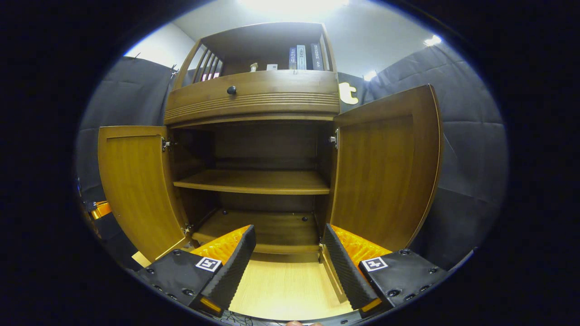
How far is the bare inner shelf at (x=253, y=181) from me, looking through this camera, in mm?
Approximately 409 millimeters.

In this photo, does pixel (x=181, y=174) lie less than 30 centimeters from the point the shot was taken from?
no

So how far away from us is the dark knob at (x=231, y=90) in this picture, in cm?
It's 27.3 centimeters away.

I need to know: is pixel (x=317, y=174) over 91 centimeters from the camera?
no

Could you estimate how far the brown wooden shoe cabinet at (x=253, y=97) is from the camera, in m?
Approximately 0.287 meters.

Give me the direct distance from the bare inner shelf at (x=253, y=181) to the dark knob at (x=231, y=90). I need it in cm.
About 28.5 centimeters.

